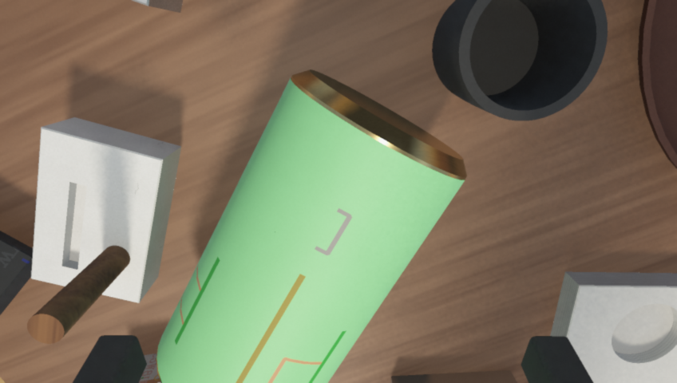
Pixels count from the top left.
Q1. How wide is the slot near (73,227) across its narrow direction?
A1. About 6 mm.

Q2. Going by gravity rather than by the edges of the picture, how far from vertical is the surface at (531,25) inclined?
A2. About 89°.

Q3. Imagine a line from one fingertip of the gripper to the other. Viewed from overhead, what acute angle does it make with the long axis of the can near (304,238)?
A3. About 62°.

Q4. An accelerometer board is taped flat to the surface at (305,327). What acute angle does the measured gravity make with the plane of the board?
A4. About 83°.

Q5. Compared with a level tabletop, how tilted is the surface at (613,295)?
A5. About 0°.

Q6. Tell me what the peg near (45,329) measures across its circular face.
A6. About 11 mm.

